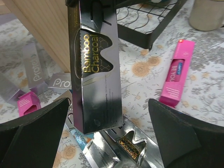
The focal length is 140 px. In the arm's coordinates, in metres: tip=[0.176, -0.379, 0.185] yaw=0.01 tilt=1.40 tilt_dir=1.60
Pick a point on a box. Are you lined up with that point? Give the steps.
Box: at (95, 66)
Spot straight below the gripper: (108, 101)
Gap right in the image: about -0.009 m
Gap up in the image: about 0.024 m
Image right, in the arm's axes = (cos(yaw), sin(yaw)) = (cos(0.01), sin(0.01)) = (1.000, 0.010)
Image up, in the arm's axes = (-sin(yaw), cos(yaw)) = (-0.010, 1.000)
Move = gap right * image right + gap up * image up = -0.009 * (1.000, 0.010) + 0.024 * (-0.010, 1.000) = (-0.009, 0.024) m
Goal = tip + move = (0.176, -0.379) + (-0.009, 0.024) = (0.167, -0.355) m
Distance to move = sqrt((-0.009)^2 + 0.024^2) = 0.026 m
Lined up (within 0.02 m)? 0.026 >= 0.02, so no
